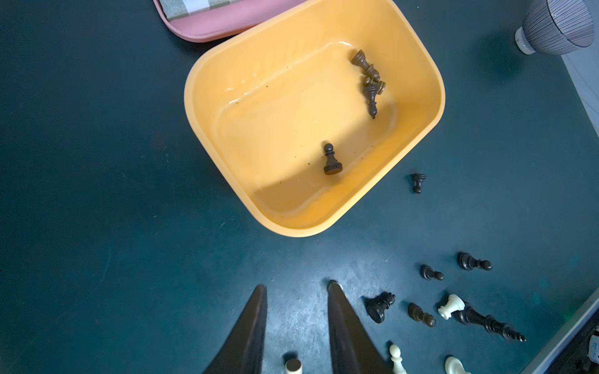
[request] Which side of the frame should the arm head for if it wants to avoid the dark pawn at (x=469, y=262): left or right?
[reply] left
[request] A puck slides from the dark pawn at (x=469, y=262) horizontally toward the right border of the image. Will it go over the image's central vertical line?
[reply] no
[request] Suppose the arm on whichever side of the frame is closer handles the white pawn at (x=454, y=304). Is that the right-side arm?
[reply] yes
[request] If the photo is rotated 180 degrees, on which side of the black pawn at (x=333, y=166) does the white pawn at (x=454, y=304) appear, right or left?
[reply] left
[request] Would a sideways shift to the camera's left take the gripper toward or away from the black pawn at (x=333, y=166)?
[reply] away from
